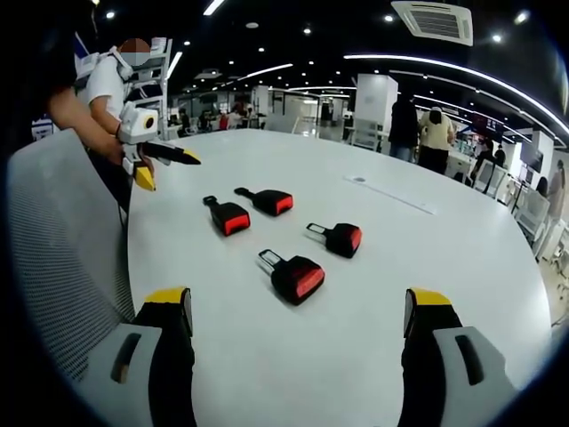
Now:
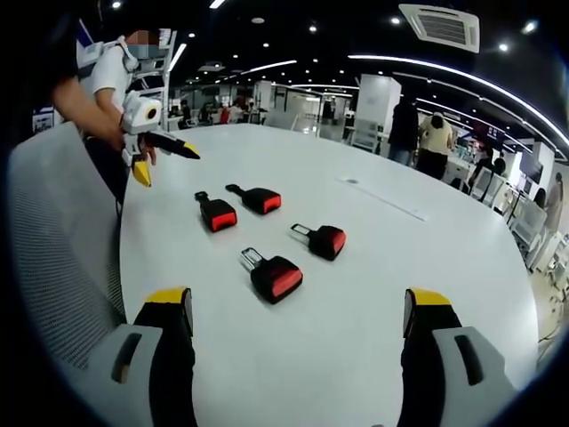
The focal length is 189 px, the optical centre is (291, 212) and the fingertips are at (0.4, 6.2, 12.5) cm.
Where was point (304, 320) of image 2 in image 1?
[324, 320]
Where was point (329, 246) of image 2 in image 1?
[347, 244]
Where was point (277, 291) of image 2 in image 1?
[300, 292]
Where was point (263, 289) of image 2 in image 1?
[285, 291]
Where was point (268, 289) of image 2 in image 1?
[292, 290]
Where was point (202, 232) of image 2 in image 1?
[214, 237]
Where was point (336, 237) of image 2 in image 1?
[353, 234]
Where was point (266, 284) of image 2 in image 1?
[289, 285]
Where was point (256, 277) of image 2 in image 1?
[277, 278]
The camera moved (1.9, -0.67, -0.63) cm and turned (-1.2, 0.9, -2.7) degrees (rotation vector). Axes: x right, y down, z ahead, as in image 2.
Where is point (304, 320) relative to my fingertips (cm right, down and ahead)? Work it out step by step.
Same point in image 1: (324, 320)
Lens distortion: too large to triangulate
Depth by eye ≈ 18.8 cm
Right of the camera ≈ 1.4 cm
Down from the camera ≈ 12.2 cm
Offset = (right, down, depth) − fingertips = (1.4, 12.2, 18.8) − (0.4, 6.2, 12.5) = (1.0, 6.0, 6.3) cm
Between the fingers? no
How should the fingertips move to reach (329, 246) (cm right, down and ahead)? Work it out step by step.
Same point in image 1: (347, 244)
Lens distortion: too large to triangulate
Depth by eye ≈ 27.2 cm
Right of the camera ≈ 5.5 cm
Down from the camera ≈ 5.1 cm
Offset = (right, down, depth) − fingertips = (5.5, 5.1, 27.2) − (0.4, 6.2, 12.5) = (5.1, -1.1, 14.7) cm
Between the fingers? no
